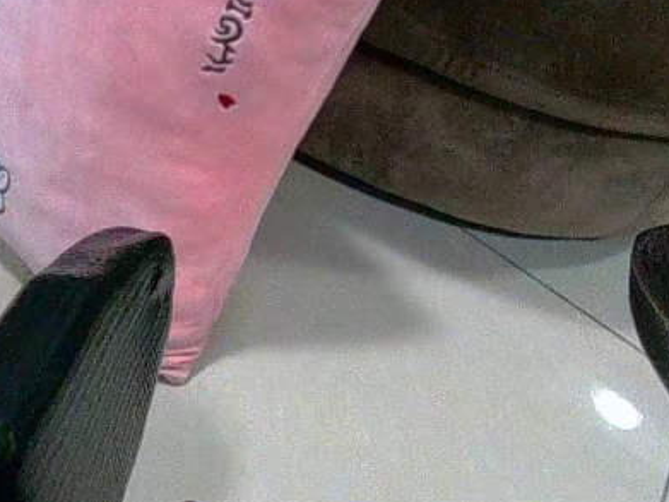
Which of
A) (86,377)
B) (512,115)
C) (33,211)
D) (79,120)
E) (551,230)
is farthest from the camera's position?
(551,230)

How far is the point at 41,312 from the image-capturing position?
0.234ft

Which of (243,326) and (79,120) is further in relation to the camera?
(243,326)

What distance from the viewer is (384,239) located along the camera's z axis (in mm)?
678

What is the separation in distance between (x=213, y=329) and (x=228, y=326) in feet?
0.041

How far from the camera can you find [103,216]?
45.9 cm

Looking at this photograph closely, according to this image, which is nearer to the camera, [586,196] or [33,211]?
[33,211]

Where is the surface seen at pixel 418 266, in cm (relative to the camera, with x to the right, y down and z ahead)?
(7.9, 1.4, 66.8)

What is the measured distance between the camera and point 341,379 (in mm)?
570

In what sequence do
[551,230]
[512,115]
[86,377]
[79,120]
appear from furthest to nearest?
[551,230], [512,115], [79,120], [86,377]

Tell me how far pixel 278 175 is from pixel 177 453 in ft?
0.667

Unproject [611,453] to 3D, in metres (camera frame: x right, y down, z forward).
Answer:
(0.230, 0.167, 0.595)

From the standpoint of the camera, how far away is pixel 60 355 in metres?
0.067

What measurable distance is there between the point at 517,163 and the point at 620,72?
0.125 metres

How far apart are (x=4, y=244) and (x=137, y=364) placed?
21.02 inches

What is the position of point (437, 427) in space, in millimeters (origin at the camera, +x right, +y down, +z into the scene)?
(81, 138, 566)

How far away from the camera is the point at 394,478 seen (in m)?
0.530

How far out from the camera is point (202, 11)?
0.376m

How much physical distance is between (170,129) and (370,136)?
0.741ft

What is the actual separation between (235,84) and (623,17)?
10.31 inches

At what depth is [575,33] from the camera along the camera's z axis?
0.466m

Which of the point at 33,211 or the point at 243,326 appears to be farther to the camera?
the point at 243,326

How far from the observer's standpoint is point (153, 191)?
0.443 m
